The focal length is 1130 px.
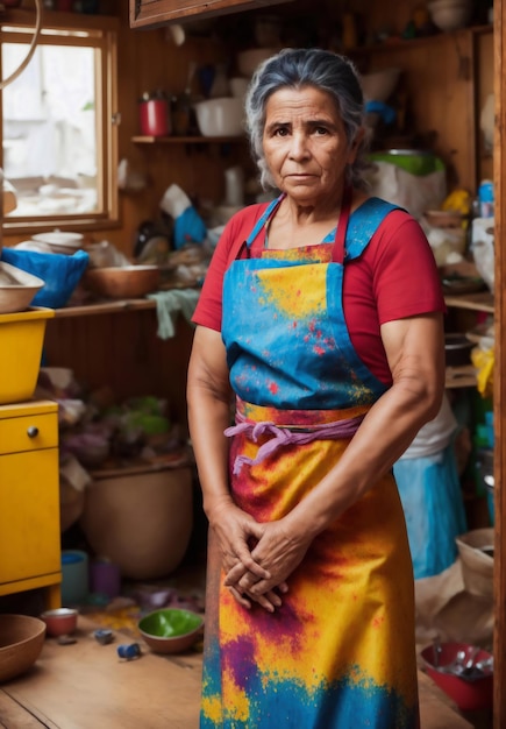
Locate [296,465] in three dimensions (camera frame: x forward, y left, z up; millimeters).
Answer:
(2197, -84, -196)

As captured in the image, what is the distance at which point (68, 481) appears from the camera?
4.55 meters

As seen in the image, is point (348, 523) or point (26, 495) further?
point (26, 495)

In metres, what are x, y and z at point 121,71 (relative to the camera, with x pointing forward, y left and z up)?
(5.25, 0.61, 1.36)

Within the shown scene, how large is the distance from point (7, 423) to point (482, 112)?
94.2 inches

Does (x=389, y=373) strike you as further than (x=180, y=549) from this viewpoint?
No

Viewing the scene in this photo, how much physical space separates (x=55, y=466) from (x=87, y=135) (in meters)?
1.98

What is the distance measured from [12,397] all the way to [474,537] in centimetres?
184

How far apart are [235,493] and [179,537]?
2870 millimetres

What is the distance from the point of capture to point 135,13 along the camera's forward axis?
122 inches

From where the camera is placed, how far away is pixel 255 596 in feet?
7.21

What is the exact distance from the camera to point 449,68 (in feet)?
16.0

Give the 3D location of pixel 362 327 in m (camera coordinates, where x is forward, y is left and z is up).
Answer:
(2.11, -0.20, 0.07)

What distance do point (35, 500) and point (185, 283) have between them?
5.32ft

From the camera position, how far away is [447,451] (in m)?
4.48

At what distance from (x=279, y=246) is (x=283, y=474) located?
17.9 inches

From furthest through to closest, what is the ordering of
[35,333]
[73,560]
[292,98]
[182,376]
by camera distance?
[182,376] > [73,560] > [35,333] > [292,98]

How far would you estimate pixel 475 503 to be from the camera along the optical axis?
16.5 ft

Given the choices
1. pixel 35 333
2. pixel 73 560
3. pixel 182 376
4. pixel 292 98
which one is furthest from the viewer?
pixel 182 376

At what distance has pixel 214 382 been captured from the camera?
2.39 metres

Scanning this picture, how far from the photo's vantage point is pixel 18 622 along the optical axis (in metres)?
3.60

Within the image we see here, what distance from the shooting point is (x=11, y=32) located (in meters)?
4.84
